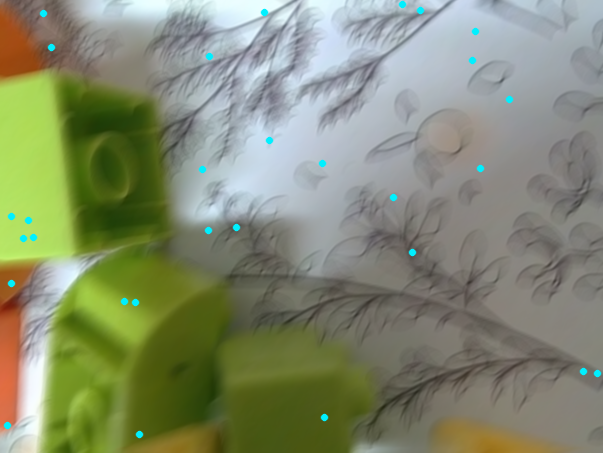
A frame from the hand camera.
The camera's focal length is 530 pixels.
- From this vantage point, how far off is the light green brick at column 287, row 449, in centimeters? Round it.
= 8
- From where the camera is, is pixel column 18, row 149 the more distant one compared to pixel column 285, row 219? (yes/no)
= no
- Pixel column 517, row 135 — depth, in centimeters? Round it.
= 10
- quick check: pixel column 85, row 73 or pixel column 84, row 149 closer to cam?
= pixel column 84, row 149
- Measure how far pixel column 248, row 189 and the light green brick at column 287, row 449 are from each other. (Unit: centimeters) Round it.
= 5
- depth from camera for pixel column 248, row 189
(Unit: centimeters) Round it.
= 11
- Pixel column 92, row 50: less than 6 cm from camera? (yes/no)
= no
